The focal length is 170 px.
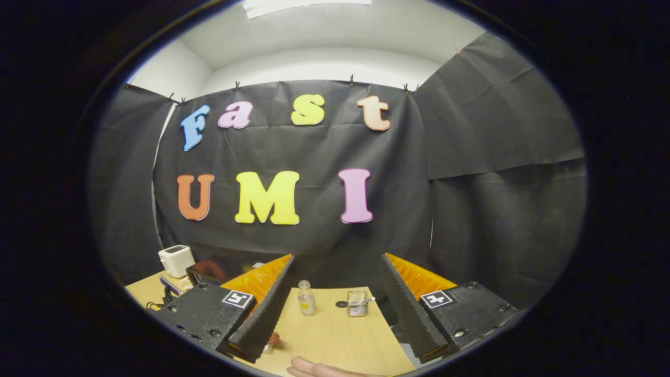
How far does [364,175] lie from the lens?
83.7 centimetres

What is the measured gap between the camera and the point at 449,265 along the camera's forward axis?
2.016 ft

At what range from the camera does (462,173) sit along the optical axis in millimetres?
589

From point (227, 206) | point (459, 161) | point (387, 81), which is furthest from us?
point (387, 81)

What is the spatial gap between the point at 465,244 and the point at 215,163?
134.6cm

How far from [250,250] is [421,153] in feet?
3.63

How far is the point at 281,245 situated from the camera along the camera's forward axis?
2.571 feet

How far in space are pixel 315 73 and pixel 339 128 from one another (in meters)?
0.66

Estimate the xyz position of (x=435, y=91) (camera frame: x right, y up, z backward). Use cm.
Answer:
(57.9, 66.4, -68.0)

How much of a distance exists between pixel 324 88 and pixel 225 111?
25.79 inches

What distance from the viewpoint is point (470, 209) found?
1.782 feet

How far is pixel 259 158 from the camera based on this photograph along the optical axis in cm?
80.2

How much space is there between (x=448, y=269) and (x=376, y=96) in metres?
1.18

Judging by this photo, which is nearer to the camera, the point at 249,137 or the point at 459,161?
the point at 459,161

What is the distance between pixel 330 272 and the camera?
80.0 cm

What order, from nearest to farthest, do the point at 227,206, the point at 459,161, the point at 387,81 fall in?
the point at 459,161, the point at 227,206, the point at 387,81

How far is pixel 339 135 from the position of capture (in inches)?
33.29

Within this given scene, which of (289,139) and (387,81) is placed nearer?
(289,139)

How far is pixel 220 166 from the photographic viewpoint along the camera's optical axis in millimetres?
764

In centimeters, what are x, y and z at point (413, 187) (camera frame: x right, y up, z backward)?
(41.8, 3.0, -84.5)

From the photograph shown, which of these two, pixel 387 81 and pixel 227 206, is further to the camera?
pixel 387 81

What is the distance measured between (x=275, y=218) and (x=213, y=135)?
0.69 m

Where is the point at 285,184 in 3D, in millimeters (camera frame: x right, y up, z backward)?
(-255, 43, -814)
